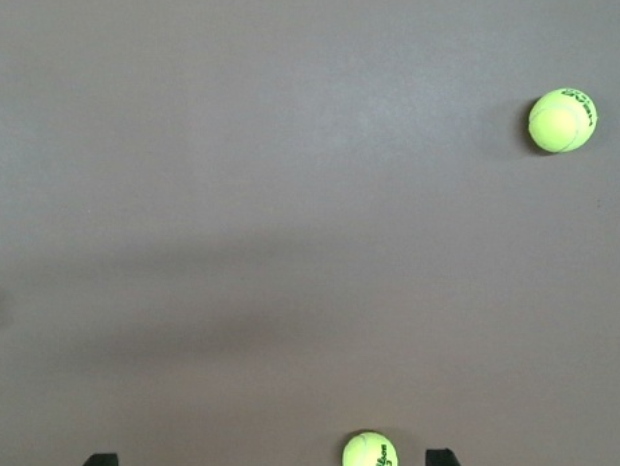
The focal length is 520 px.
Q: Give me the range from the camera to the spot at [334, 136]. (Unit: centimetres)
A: I'd estimate 60.9 centimetres.
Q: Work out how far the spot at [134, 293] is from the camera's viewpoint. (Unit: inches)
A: 25.1 inches from the camera.
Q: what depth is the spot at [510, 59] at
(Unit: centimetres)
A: It's about 59.6 centimetres away.
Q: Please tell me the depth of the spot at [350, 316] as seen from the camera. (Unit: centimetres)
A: The depth is 63.9 centimetres.
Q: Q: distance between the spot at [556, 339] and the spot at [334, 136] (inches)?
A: Best guess: 14.7 inches.
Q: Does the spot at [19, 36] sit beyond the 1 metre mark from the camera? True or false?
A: false
